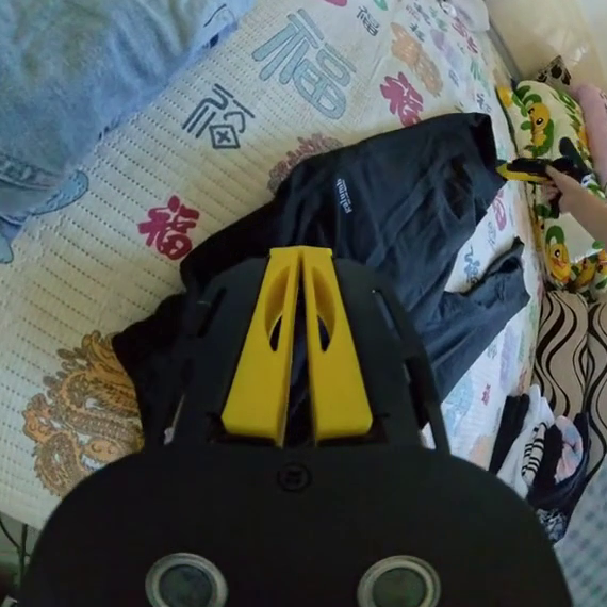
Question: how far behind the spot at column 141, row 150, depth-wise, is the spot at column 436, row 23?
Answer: 36.6 cm

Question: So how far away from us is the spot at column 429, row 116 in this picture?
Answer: 46.2 cm

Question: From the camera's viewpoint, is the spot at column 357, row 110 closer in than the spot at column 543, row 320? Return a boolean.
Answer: true

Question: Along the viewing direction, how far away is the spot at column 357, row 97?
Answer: 34.6 cm

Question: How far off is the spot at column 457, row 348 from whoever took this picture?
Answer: 44.6 cm

